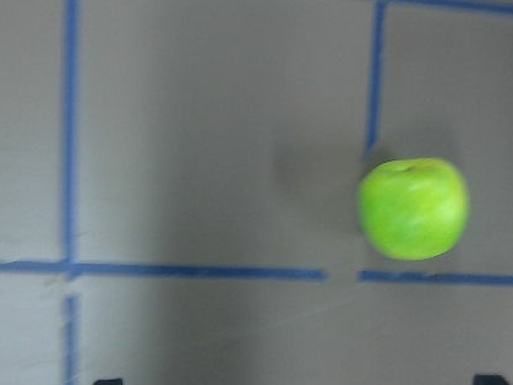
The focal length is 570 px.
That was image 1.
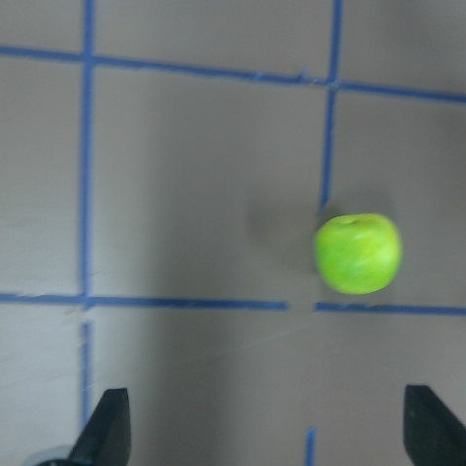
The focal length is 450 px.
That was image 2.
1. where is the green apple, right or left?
Right
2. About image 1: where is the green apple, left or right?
Right
